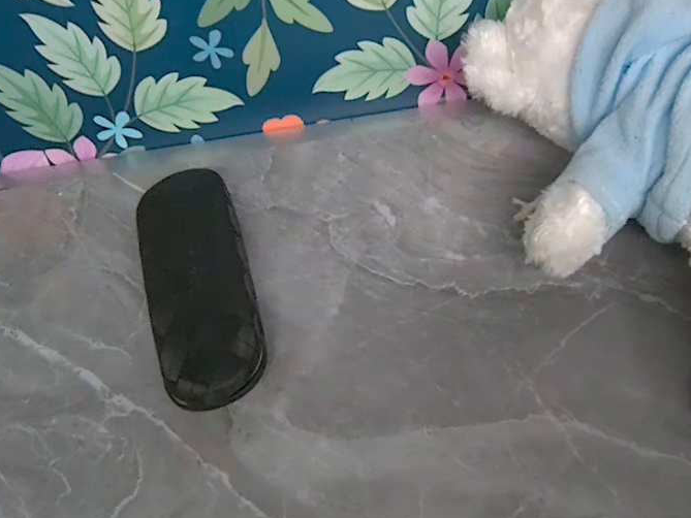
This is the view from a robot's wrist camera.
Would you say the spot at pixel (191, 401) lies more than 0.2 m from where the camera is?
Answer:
yes
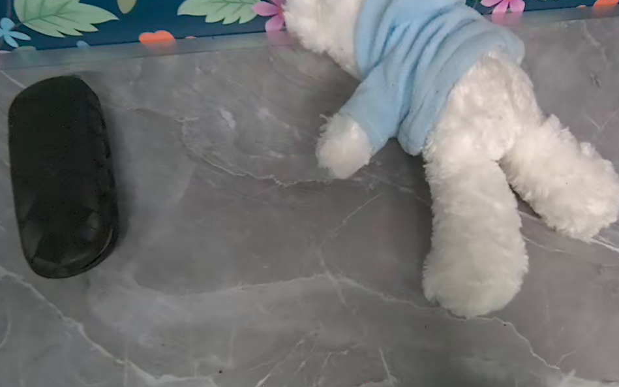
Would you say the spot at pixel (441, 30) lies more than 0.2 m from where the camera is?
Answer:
yes
